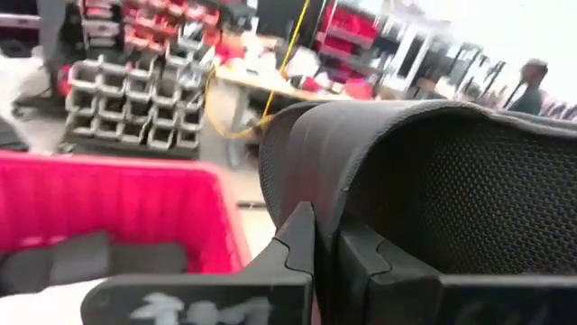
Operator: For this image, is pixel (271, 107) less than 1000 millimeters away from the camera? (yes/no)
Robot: no
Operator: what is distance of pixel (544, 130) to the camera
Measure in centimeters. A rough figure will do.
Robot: It's 11 centimeters away.
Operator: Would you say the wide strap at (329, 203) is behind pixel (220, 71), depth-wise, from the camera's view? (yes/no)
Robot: no
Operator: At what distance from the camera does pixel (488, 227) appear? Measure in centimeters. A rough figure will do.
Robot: Close to 13 centimeters.
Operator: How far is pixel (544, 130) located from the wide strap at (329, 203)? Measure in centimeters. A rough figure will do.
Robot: roughly 9 centimeters
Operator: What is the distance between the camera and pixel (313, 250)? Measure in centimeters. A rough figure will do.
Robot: Close to 7 centimeters.
